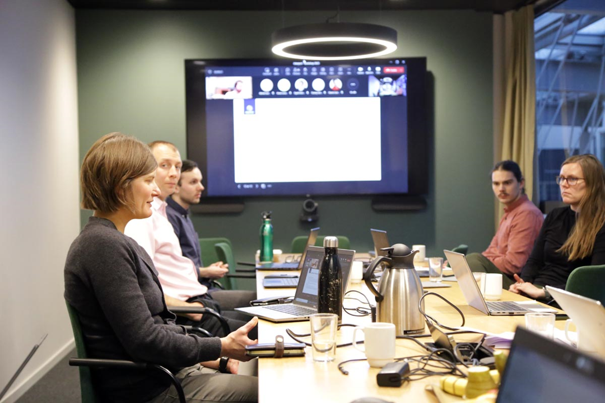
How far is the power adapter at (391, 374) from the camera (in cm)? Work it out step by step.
Edges: (376, 374), (409, 374)
Real size ≈ 7.7 cm
Apparent size = 409 − 376 = 33 px
Focal length ≈ 630 px
Depth = focal length × real size ÷ apparent size = 630 × 7.7 ÷ 33 = 147.0 cm
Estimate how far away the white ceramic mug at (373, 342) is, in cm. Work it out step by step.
Edges: (373, 322), (373, 367)
Real size ≈ 11.6 cm
Apparent size = 367 − 322 = 45 px
Depth = focal length × real size ÷ apparent size = 630 × 11.6 ÷ 45 = 162.4 cm
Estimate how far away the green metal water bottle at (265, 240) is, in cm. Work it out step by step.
Edges: (266, 211), (266, 262)
Real size ≈ 37.1 cm
Apparent size = 262 − 211 = 51 px
Depth = focal length × real size ÷ apparent size = 630 × 37.1 ÷ 51 = 458.3 cm
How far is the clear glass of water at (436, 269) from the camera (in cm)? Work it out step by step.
Edges: (435, 257), (435, 281)
Real size ≈ 12.8 cm
Apparent size = 281 − 257 = 24 px
Depth = focal length × real size ÷ apparent size = 630 × 12.8 ÷ 24 = 336.0 cm
